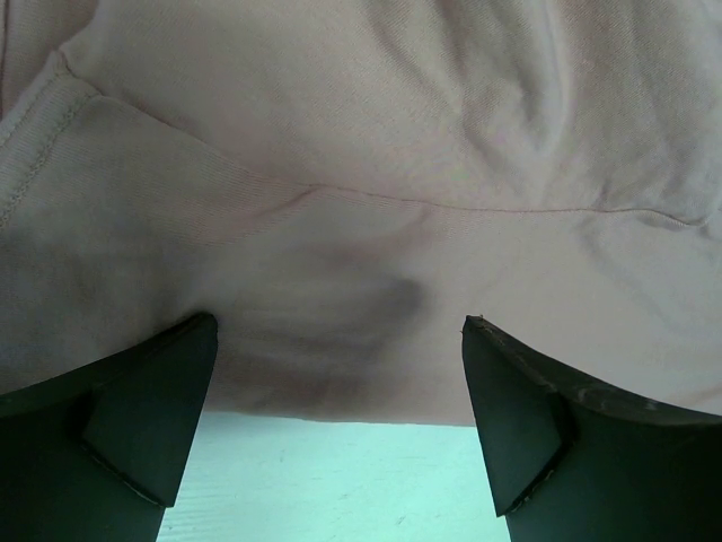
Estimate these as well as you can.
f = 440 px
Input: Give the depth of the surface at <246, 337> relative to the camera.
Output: 15.9 cm
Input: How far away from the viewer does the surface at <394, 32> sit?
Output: 12.8 cm
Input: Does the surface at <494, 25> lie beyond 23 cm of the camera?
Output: No
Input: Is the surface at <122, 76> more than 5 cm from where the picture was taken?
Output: Yes
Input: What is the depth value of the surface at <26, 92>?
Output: 10.6 cm
